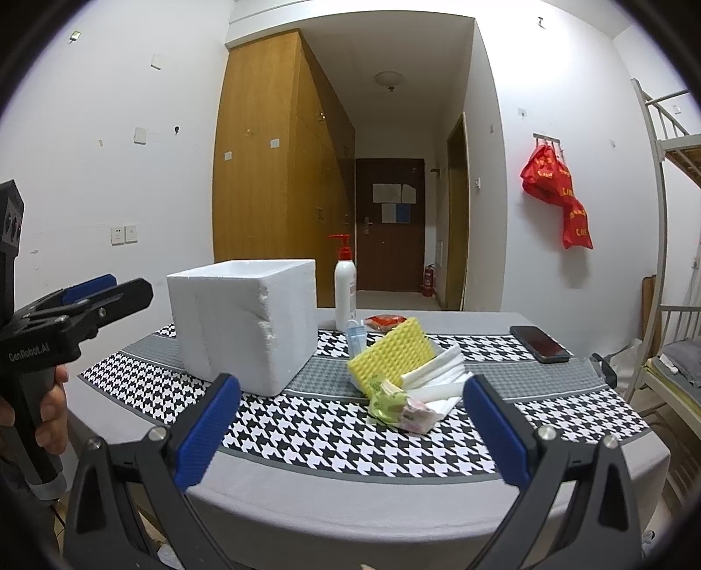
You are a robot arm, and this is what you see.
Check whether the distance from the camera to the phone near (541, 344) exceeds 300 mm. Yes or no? Yes.
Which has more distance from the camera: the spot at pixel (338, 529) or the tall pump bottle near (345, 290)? The tall pump bottle near (345, 290).
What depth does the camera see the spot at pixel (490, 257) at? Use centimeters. Around 154.3 cm.
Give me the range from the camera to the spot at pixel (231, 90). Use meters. Around 1.368 m.
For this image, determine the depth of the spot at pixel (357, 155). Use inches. Around 145.5 in.
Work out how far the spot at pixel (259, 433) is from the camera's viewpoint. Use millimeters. Around 259 mm.
